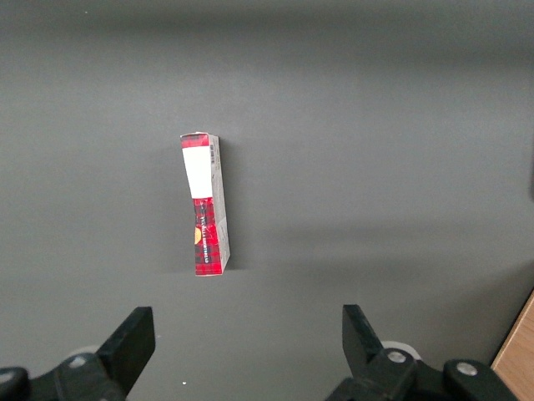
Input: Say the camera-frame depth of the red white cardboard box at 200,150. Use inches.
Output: Estimated at 17.1 in.
